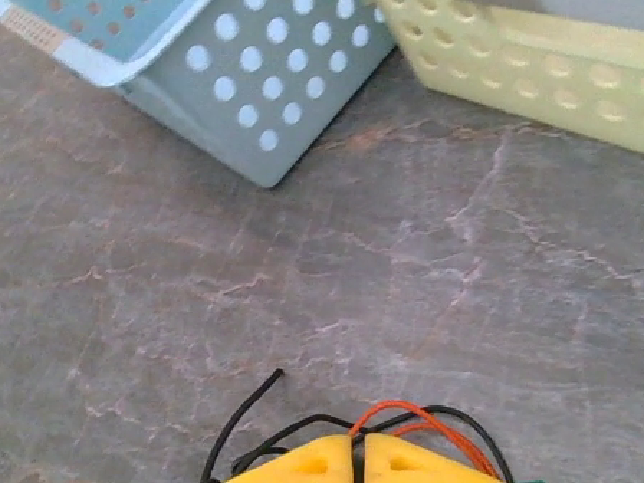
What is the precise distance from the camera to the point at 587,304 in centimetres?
16.0

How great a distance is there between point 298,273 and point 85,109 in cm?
23.6

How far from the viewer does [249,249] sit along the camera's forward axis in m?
0.24

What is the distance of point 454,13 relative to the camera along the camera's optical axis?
0.564 ft

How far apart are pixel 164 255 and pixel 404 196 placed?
0.12 meters

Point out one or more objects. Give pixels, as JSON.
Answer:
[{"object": "orange wire", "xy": [419, 417]}]

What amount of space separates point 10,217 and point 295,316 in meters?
0.23

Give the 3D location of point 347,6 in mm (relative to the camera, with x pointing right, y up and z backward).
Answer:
(10, 93, -223)

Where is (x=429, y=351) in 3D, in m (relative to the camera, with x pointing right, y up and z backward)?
(0.034, -0.035, -0.177)

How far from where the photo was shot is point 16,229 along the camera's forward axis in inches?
13.57

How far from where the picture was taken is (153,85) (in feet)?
0.62

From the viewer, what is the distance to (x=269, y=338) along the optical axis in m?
0.21

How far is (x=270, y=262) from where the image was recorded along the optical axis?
230 millimetres

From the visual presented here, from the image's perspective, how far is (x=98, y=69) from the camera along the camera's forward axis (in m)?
0.19

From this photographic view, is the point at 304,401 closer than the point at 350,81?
Yes

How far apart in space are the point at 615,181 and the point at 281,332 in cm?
12.7

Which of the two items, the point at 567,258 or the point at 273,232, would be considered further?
the point at 273,232

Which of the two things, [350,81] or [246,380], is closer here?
[246,380]
